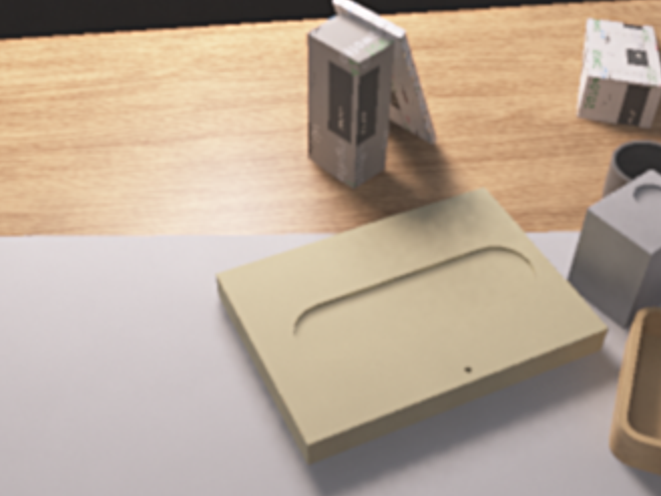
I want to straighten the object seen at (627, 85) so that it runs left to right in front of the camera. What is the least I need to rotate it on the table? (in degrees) 76
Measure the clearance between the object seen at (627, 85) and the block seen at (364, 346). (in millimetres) 146
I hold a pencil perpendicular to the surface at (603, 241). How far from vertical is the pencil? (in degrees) 90
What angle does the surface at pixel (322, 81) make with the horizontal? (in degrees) 90
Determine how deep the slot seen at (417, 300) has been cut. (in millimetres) 4
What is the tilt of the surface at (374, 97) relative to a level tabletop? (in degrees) 90
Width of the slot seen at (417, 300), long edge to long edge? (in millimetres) 49
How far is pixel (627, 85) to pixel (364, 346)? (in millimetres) 335
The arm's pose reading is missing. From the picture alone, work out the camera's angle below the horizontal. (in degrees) 45
